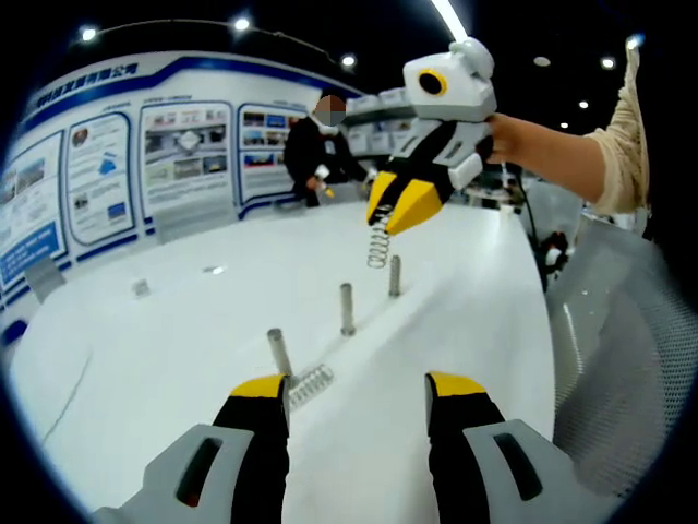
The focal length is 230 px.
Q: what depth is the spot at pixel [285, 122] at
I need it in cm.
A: 218.4 cm
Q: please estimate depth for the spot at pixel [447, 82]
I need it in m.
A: 0.130 m
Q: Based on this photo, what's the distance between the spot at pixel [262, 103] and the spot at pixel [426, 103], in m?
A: 2.584 m
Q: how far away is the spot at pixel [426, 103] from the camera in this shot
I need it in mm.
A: 165 mm
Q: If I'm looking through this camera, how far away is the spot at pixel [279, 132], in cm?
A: 217.6 cm
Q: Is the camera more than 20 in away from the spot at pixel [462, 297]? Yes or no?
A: no
